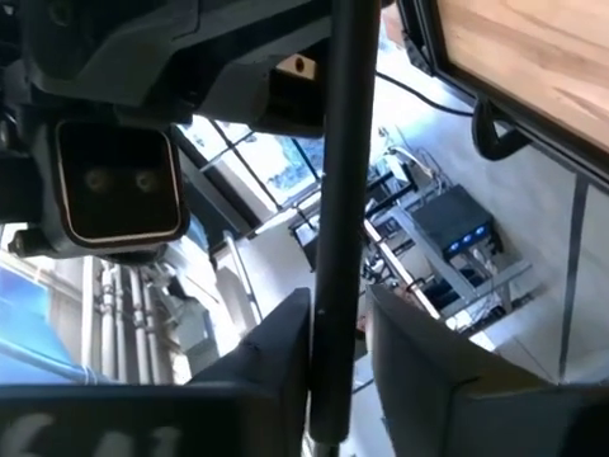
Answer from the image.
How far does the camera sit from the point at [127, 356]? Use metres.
2.830 m
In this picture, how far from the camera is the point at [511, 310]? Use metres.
3.756 m
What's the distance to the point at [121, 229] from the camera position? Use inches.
5.7 in
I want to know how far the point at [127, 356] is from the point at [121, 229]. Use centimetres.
306.3 cm
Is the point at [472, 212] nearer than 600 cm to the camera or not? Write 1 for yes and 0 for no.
1
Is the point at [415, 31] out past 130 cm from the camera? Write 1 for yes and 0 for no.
0
